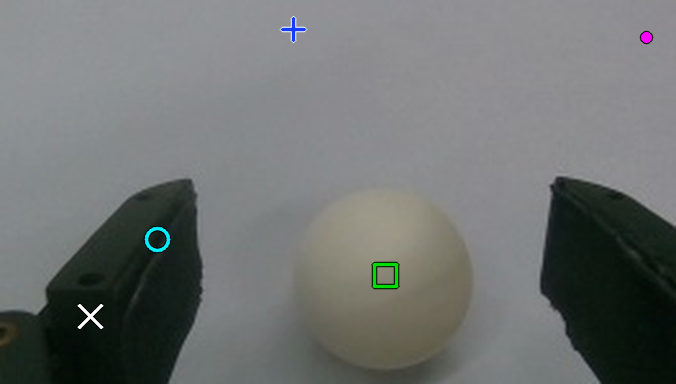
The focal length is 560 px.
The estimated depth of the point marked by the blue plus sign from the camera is eight inches.
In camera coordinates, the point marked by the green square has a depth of four inches.
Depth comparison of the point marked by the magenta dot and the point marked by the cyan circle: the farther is the point marked by the magenta dot.
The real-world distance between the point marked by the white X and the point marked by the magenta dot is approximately nine inches.
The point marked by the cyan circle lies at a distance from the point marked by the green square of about two inches.
